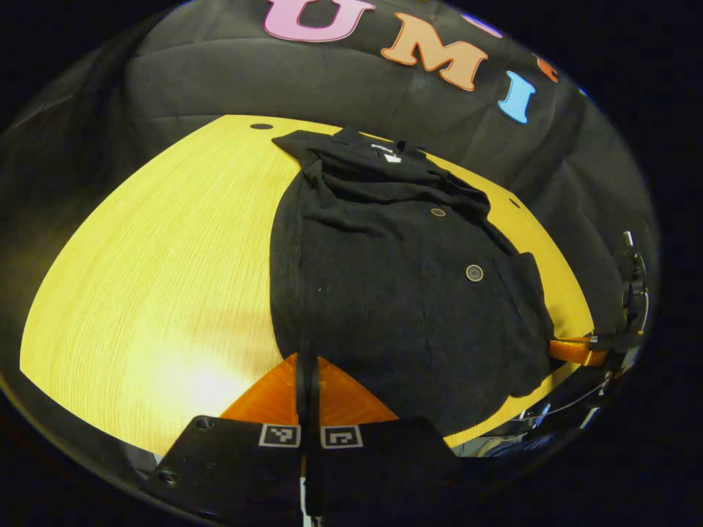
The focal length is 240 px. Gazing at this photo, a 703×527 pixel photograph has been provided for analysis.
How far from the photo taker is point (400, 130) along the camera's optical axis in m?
0.629

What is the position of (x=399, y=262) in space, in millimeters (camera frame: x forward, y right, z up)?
(212, 45, 1)

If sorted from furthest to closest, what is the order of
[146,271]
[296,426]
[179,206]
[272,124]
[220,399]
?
[272,124] → [179,206] → [146,271] → [220,399] → [296,426]

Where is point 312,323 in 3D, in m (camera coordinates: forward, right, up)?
(0.150, -0.026, -0.046)

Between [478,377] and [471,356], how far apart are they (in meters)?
0.023

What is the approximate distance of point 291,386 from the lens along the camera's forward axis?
10.0cm

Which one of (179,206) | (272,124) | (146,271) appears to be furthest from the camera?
(272,124)

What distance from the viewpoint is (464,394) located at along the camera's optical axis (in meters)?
0.141

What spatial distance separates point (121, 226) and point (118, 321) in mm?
118

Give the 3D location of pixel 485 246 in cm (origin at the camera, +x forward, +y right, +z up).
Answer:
(28.7, 19.1, 2.7)

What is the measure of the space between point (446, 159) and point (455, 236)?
637 millimetres

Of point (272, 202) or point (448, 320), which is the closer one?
point (448, 320)

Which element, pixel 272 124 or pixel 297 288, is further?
pixel 272 124

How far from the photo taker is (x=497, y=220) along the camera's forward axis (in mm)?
423

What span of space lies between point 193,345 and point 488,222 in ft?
1.311

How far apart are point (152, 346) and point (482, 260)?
33.9 cm

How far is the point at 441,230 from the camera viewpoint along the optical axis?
270mm

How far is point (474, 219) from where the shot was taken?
32.0 centimetres

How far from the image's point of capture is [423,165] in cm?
39.1

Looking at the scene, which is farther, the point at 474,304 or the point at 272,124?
the point at 272,124

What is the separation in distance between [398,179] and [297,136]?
0.210 metres

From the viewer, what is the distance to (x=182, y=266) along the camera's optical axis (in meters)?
0.142

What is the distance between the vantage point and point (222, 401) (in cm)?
9.6
